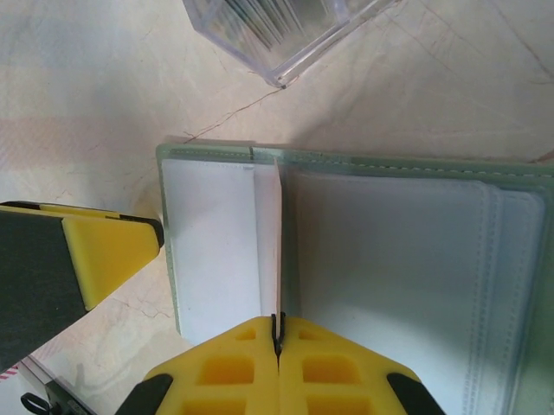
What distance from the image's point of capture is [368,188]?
10.2 centimetres

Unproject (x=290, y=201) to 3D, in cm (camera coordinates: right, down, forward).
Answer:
(0.6, -0.2, 12.1)

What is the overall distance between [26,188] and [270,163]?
30.9cm

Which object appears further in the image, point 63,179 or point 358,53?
point 63,179

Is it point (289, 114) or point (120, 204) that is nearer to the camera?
point (289, 114)

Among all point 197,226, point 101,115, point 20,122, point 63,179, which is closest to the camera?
point 197,226

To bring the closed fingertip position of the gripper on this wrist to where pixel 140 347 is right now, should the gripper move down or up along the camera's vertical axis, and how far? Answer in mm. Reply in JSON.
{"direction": "down", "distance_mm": 65}

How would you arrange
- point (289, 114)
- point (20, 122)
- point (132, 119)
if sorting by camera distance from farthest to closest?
1. point (20, 122)
2. point (132, 119)
3. point (289, 114)

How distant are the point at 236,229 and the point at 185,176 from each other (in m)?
0.035

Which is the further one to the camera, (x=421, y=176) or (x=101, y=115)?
(x=101, y=115)

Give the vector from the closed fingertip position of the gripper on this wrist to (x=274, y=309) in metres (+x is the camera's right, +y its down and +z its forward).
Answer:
(-0.001, 0.004, 0.041)

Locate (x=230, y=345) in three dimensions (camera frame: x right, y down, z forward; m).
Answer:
(-0.009, 0.030, 0.074)

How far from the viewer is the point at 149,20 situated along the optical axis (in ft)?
0.502

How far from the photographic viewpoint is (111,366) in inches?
11.55

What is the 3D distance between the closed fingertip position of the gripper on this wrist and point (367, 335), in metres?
0.036

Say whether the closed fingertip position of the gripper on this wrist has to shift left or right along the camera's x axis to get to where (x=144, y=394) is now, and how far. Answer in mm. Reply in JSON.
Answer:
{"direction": "left", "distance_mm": 24}

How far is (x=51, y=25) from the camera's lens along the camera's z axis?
0.213 m

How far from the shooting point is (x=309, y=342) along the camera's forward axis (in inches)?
2.94

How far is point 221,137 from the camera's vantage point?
14.2 centimetres

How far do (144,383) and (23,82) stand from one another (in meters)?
0.297

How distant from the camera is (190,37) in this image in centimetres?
13.9

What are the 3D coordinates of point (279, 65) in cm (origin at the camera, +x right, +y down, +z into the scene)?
(0.2, -4.8, 11.3)

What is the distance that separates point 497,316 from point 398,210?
0.120 ft

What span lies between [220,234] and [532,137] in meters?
0.109

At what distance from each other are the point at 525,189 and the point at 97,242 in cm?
13.8

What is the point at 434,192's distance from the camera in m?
0.090

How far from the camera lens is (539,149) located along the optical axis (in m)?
0.077
